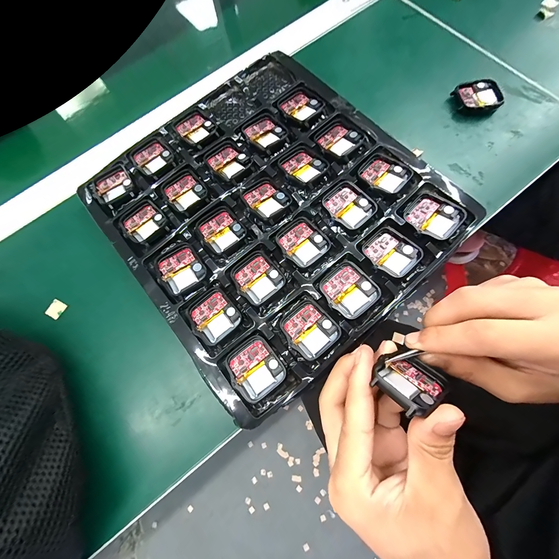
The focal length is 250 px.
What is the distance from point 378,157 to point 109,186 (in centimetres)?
26.5

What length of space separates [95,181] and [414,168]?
31.1 cm

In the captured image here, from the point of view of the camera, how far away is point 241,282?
21.9 cm

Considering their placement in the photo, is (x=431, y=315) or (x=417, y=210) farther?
(x=417, y=210)

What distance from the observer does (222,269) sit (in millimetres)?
221

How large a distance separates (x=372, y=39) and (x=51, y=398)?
50.8 centimetres

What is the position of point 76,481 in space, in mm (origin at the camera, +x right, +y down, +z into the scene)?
(-146, 145, 182)

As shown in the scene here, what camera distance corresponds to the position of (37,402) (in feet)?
0.628

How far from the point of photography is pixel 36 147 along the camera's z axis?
2.608 ft

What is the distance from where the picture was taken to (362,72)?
0.304m

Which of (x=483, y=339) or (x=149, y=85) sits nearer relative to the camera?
(x=483, y=339)

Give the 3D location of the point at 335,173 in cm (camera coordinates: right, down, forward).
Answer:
(5.3, -10.0, 24.0)

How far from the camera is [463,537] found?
0.426 ft

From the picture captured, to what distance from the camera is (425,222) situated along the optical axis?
22.1 cm

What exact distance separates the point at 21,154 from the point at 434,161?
111.9 cm

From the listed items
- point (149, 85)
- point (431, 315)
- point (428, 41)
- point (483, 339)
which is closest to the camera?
point (483, 339)

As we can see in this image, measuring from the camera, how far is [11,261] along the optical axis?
0.263m

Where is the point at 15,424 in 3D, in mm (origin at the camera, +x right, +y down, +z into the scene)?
(-182, 100, 175)

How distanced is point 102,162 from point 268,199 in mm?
382

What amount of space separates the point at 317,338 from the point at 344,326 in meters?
0.023

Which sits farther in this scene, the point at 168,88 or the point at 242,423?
the point at 168,88

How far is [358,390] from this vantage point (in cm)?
14.9

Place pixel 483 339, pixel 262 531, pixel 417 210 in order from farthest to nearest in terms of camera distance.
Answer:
1. pixel 262 531
2. pixel 417 210
3. pixel 483 339
